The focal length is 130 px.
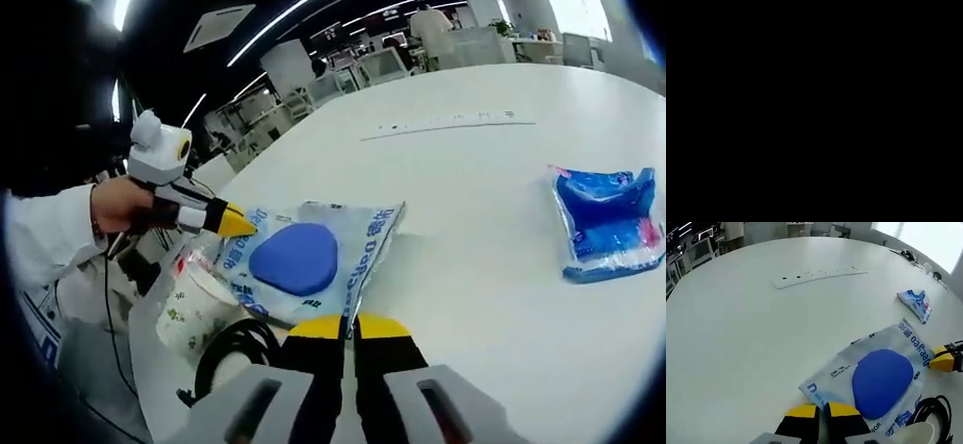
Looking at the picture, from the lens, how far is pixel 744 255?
0.427 meters

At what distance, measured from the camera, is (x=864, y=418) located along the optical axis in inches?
4.11

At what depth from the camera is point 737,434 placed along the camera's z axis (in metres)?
0.093

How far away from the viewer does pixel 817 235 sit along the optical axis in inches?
87.18

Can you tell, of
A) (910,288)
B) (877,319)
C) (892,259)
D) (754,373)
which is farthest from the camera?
(892,259)

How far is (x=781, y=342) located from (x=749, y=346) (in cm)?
4.7

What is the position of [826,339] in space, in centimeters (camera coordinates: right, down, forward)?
(1.7, 0.9, 18.4)

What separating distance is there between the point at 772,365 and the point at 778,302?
122 mm

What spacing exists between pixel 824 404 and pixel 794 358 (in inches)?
2.79

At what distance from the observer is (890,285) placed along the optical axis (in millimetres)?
340

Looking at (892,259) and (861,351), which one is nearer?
(861,351)

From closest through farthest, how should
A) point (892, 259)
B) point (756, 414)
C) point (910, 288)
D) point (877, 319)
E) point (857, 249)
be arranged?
point (756, 414), point (877, 319), point (910, 288), point (857, 249), point (892, 259)

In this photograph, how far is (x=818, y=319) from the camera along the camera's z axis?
0.208 m

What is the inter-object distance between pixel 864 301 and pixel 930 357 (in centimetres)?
17.1

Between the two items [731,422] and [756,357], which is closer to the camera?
[731,422]

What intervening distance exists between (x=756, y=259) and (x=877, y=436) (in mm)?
535

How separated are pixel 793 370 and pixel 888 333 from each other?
6.07 inches

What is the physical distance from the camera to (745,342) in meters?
0.170

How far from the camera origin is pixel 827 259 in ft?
1.297

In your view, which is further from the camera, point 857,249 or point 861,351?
point 857,249

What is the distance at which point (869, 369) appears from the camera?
13.6cm

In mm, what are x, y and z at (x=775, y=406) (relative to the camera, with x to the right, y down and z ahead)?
(-44, 80, 121)

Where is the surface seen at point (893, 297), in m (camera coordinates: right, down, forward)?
(0.209, -0.100, 0.291)
